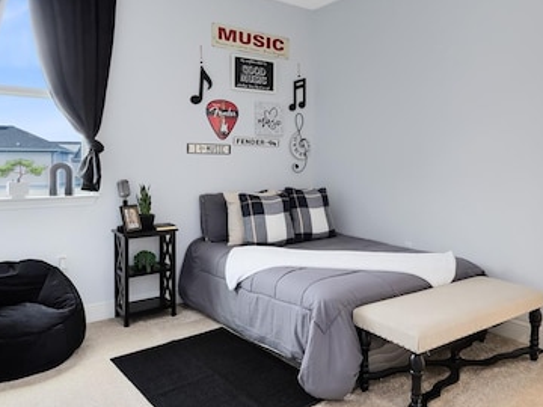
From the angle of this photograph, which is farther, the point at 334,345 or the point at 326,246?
the point at 326,246

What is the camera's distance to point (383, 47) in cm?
386

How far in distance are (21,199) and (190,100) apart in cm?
146

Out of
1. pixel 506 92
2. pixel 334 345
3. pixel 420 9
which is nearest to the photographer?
pixel 334 345

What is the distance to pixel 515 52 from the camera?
9.50 ft

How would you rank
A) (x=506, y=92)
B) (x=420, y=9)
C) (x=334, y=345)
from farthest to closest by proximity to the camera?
(x=420, y=9), (x=506, y=92), (x=334, y=345)

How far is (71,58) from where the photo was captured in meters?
3.33

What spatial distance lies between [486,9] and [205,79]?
90.7 inches

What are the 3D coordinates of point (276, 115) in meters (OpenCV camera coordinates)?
(0.06, -0.88, 4.46)

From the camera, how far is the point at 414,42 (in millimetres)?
3580

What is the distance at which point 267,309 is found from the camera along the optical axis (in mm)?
2870

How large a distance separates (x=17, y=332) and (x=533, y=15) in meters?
3.64

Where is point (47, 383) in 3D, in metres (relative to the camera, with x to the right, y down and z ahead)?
(-1.19, 0.95, 2.69)

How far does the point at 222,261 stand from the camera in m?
3.44

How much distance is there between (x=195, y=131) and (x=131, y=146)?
55 cm

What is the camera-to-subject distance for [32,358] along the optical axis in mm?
2734

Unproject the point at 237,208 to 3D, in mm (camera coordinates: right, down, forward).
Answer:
(-265, 30, 3818)

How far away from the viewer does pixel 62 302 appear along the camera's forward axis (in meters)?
3.08

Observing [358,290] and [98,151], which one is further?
[98,151]

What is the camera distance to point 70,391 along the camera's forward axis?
259cm

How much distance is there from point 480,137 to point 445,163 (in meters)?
0.34

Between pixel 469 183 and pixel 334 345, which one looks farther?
pixel 469 183

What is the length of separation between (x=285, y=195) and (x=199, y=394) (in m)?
1.97
